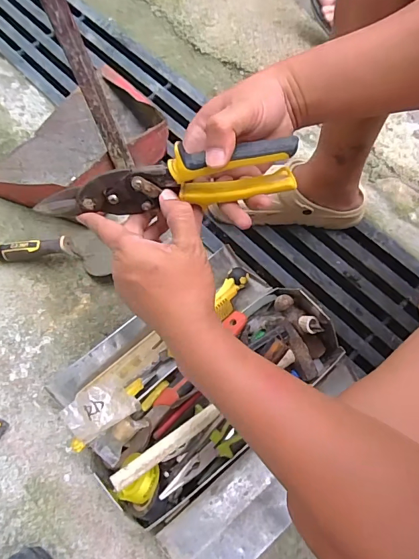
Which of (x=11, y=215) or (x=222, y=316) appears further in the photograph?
(x=11, y=215)

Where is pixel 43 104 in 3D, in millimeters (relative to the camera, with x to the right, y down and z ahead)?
(-351, -368, 878)

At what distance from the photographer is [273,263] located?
718mm

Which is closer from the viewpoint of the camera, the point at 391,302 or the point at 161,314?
the point at 161,314

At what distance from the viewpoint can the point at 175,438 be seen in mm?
485

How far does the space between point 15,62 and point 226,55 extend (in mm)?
478

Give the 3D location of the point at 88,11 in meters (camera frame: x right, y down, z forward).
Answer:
(-0.286, -0.632, 0.991)

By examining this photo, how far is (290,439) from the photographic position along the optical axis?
0.936 feet

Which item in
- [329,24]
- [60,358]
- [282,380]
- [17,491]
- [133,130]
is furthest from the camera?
[329,24]

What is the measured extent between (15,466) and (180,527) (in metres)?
0.258

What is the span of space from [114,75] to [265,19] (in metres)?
0.444

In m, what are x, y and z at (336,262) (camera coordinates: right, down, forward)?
(0.231, -0.027, 0.712)

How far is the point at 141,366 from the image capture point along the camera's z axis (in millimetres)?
610

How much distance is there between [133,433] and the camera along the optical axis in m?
0.522

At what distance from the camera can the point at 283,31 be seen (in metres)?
1.010

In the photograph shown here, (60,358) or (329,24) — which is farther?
(329,24)

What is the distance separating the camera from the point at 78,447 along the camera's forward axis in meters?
0.507

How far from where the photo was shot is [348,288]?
27.25 inches

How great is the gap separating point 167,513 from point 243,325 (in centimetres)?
26.4

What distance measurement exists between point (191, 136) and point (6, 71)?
776 mm

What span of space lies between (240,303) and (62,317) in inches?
11.93

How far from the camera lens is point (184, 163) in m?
0.338

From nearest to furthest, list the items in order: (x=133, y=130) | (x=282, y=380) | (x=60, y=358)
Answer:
(x=282, y=380), (x=60, y=358), (x=133, y=130)
